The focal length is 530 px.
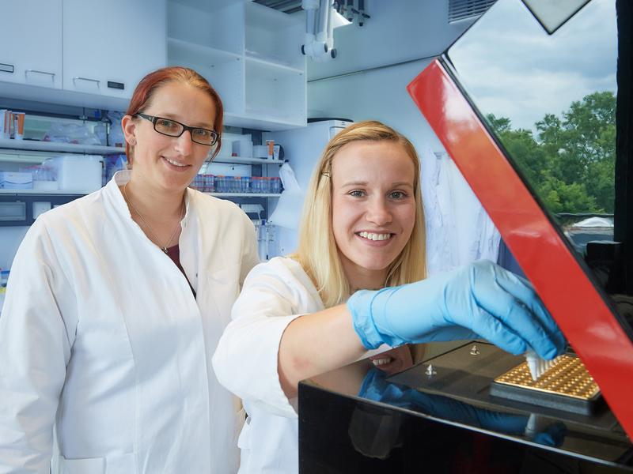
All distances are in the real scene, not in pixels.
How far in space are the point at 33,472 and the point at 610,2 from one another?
4.27 feet

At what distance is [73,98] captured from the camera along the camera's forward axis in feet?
9.18

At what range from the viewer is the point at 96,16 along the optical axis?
8.96 ft

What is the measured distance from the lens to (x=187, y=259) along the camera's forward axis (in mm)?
1454

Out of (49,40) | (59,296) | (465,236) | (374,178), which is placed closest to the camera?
(374,178)

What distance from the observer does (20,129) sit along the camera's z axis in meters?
2.62

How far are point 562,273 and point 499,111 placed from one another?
16 centimetres

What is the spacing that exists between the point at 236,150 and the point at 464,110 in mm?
3477

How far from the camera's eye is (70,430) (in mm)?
1241

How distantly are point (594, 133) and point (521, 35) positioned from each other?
12 cm

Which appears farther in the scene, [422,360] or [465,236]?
[465,236]

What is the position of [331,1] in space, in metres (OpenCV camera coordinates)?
(0.09, -1.48, 3.33)

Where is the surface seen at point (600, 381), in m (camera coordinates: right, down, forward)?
(0.24, 0.12, 0.45)

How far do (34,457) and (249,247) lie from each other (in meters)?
0.79

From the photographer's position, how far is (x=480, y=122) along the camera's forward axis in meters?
0.50

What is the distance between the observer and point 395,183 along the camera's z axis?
103cm

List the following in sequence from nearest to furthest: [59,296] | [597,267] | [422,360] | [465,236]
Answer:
[597,267] → [422,360] → [59,296] → [465,236]

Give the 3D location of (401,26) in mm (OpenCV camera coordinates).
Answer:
(665, -1649, 4172)

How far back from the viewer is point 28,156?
2.81 metres

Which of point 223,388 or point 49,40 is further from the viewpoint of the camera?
point 49,40

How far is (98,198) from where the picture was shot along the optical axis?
1.40 metres

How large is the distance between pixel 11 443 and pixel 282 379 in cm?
70

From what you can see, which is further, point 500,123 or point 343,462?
point 343,462
